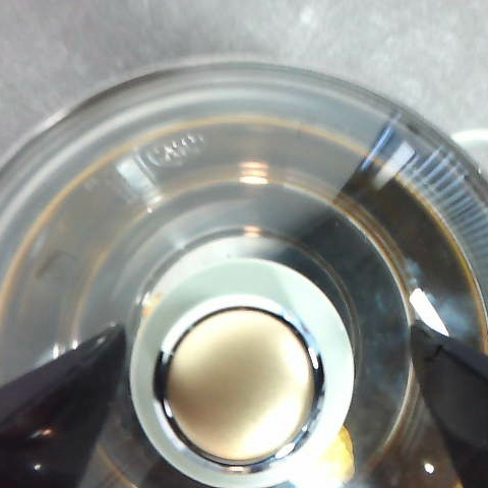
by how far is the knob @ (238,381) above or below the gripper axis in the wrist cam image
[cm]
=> down: 0.8 cm
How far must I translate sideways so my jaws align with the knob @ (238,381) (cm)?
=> left: 0.8 cm
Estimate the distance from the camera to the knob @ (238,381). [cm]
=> 12.6 cm
